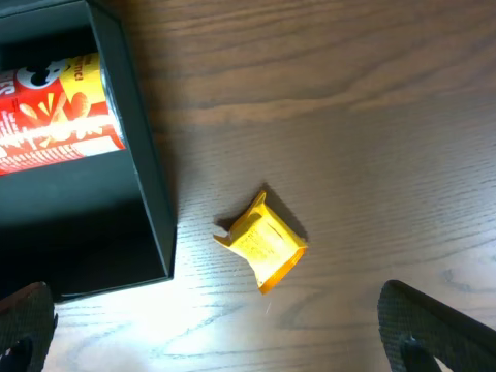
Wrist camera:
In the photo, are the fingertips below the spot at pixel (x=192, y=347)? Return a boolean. False
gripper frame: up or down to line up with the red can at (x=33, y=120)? up
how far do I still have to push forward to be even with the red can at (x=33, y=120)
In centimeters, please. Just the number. 12.8
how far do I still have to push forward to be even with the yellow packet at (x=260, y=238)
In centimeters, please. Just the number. 17.1
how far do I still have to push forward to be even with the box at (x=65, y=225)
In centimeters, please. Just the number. 18.4
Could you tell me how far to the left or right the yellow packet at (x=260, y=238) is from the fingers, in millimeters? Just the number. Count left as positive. -42
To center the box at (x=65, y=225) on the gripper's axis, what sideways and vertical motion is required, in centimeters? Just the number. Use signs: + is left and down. (+13.1, +8.7)
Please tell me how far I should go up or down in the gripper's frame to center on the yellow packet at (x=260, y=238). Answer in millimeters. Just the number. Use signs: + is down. +91
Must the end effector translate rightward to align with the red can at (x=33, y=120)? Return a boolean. False
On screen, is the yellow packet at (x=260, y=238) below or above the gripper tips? Above
